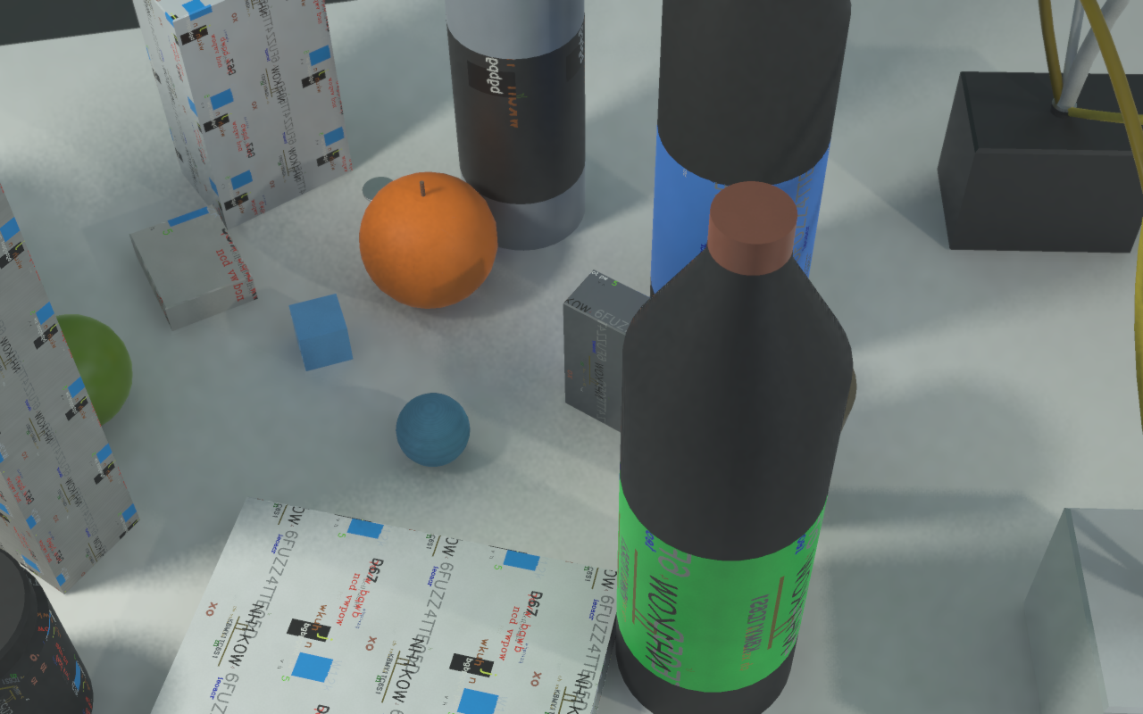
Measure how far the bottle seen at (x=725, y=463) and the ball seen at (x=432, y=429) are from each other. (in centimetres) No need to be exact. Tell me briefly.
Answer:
Just about 28 cm.
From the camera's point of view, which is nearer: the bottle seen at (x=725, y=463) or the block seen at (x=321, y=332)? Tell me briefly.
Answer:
The bottle, by the look of it.
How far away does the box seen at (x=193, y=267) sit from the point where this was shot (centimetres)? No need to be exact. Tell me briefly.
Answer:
91 cm from the camera.
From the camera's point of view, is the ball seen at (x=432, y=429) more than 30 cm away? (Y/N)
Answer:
Y.
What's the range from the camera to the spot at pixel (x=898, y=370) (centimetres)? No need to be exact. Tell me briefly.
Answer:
The camera is 89 cm from the spot at pixel (x=898, y=370).
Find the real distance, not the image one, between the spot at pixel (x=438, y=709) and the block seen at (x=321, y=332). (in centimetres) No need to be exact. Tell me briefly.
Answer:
Roughly 24 cm.
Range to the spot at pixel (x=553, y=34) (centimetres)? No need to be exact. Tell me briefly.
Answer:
It's about 83 cm away.
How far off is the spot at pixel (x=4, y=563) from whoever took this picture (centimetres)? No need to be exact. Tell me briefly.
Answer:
Estimated at 69 cm.
